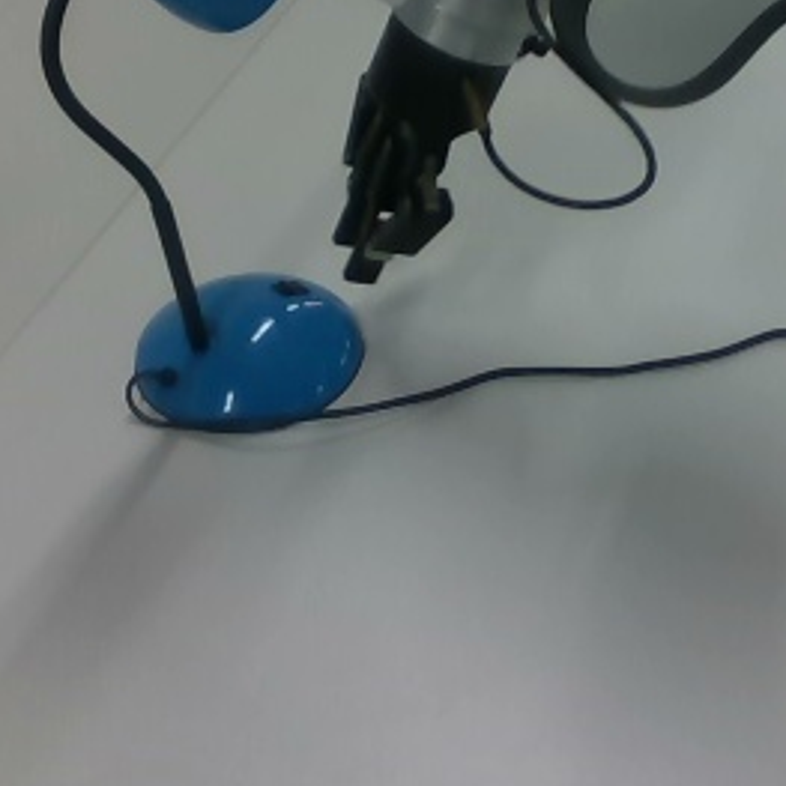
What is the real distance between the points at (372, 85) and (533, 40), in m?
0.097
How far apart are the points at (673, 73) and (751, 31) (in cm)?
4.1
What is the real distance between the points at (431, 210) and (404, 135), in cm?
4.9
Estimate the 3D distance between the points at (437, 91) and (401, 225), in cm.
8.1
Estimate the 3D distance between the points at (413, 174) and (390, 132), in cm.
4.2
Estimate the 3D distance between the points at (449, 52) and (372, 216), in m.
0.131
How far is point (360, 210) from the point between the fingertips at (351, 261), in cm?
3.2
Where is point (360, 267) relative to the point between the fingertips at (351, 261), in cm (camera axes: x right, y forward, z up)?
0.7, -3.3, -0.3
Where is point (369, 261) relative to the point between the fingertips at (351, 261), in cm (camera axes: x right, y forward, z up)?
1.2, -3.5, 0.1
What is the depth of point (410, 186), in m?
1.053
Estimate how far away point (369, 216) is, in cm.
107.2
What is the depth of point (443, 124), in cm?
101.7
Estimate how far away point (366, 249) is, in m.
1.083
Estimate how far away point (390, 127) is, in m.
1.063
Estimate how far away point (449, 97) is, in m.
1.007
